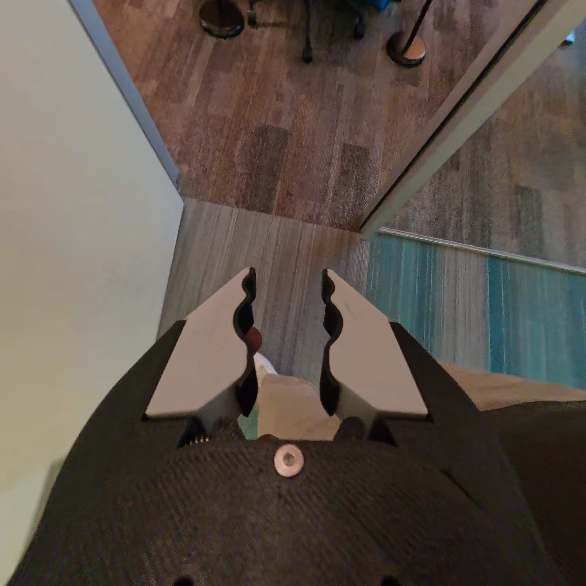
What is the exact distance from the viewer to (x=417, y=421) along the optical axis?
6.1 cm

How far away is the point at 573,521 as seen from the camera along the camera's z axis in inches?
5.17

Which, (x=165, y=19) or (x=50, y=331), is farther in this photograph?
(x=165, y=19)

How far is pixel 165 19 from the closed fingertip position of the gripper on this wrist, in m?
2.057

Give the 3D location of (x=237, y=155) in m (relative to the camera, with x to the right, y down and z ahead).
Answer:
(-0.281, -0.694, 1.241)

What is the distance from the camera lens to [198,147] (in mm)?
1227

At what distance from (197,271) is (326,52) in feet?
4.899

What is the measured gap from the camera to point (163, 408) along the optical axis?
0.064m

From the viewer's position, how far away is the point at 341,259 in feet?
3.893

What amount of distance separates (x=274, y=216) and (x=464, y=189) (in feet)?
3.465

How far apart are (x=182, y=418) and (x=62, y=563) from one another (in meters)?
0.027

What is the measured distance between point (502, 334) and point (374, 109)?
137.2 cm

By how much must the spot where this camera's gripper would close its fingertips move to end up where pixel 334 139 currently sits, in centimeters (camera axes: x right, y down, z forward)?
(22.4, -81.5, 117.2)

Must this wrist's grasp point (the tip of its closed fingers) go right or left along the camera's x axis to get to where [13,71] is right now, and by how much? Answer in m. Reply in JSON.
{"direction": "left", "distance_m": 0.462}

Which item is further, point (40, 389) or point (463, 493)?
point (40, 389)

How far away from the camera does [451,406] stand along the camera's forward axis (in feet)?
0.212

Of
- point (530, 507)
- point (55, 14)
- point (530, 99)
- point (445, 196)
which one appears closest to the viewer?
point (530, 507)

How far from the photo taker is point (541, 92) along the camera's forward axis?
1555mm

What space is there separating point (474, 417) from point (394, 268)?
1.239 meters

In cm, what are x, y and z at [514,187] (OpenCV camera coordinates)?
(124.5, -59.0, 138.0)

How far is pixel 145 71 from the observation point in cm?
128.3

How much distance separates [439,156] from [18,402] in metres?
1.128

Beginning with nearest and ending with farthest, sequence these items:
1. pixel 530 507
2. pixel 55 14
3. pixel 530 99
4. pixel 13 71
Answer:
1. pixel 530 507
2. pixel 13 71
3. pixel 55 14
4. pixel 530 99

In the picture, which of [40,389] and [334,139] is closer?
[40,389]

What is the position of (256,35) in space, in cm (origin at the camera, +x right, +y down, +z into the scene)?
(-20.7, -147.4, 141.0)

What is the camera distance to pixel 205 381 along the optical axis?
71mm

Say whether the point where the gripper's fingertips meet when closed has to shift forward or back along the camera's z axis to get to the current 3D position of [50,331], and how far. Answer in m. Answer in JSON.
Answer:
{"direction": "forward", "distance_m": 0.376}
